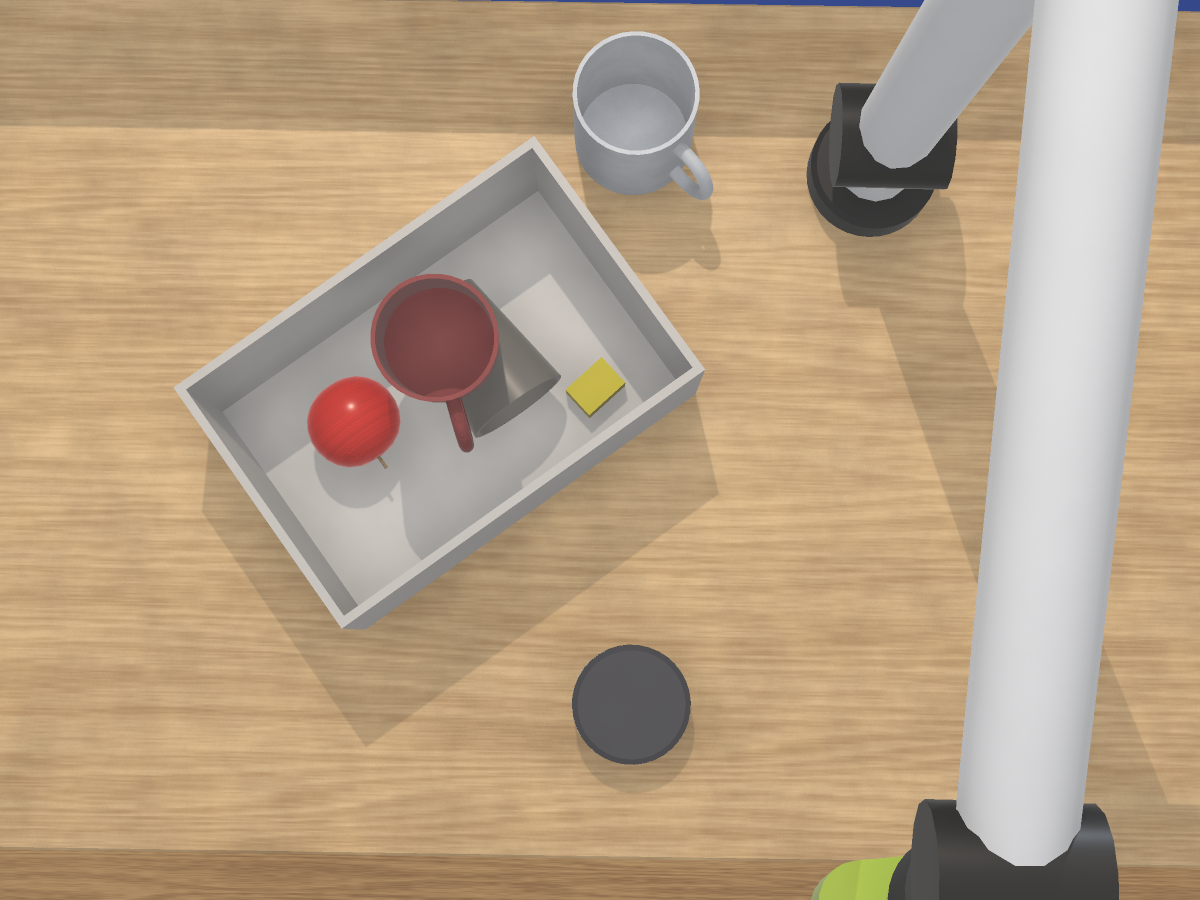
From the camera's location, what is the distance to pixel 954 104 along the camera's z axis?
1042 mm

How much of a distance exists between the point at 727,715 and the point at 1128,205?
2.219 ft

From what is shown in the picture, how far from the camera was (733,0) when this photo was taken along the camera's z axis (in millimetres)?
1807

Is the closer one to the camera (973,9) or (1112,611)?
(973,9)

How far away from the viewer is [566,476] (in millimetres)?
1246

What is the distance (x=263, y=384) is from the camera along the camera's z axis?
131.9 centimetres

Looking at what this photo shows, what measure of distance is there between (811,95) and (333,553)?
0.498m

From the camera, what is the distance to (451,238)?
1.296 metres

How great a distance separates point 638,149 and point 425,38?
0.184 m

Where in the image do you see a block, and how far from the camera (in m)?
(595, 387), 1.300 m

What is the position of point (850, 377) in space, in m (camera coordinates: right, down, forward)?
(0.187, -0.054, 1.323)

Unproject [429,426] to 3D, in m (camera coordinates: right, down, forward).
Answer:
(-0.127, -0.017, 1.316)

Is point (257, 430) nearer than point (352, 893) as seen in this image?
Yes

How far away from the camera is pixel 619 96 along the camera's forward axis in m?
1.341

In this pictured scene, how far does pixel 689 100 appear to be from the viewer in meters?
1.283

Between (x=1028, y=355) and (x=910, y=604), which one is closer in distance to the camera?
(x=1028, y=355)

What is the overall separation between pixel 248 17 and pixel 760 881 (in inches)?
51.43

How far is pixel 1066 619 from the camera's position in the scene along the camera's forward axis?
29.12 inches
